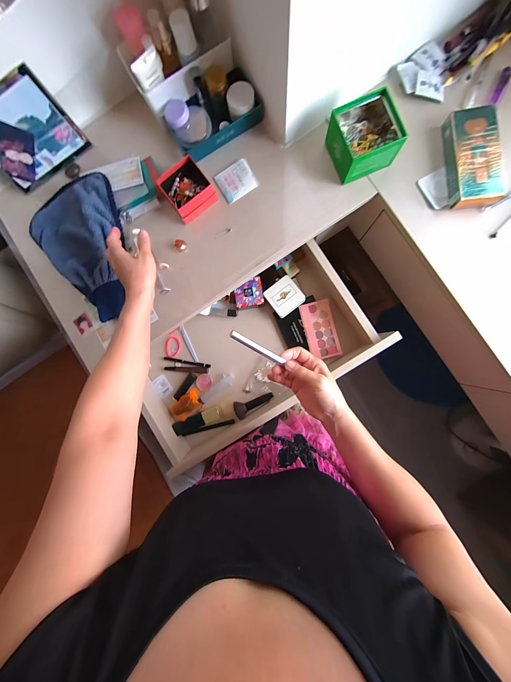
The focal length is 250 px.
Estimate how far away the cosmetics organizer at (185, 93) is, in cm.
48.8
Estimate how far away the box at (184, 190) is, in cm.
51.5
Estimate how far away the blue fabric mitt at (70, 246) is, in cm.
53.5
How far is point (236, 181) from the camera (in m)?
0.525
